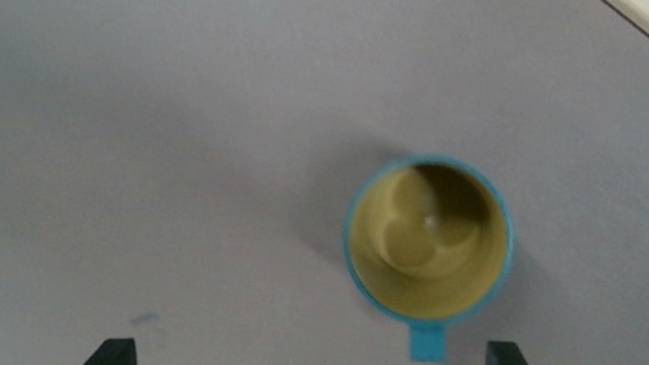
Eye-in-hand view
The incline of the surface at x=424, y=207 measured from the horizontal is 2 deg.
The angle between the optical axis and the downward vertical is 9 deg.
